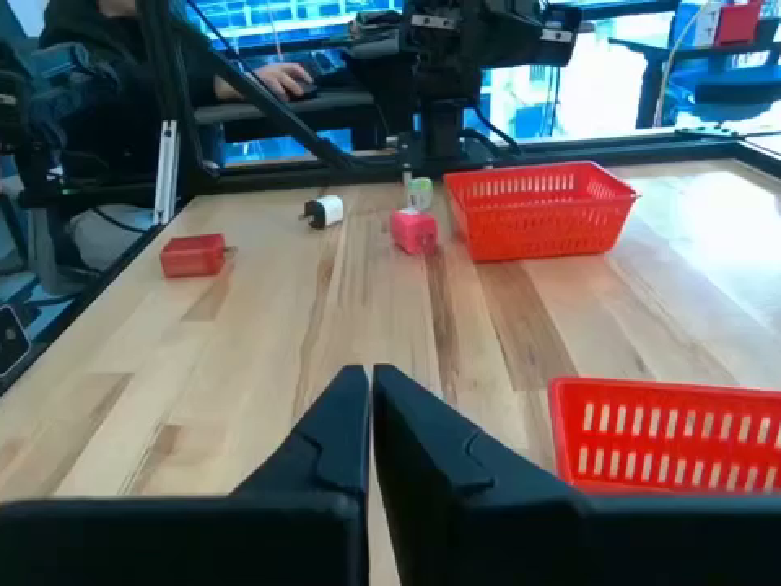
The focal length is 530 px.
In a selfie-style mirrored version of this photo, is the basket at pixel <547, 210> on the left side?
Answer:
Yes.
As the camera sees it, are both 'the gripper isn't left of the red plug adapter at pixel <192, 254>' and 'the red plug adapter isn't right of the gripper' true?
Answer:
Yes.
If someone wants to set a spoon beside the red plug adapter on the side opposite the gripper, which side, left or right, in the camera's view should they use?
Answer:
Left.
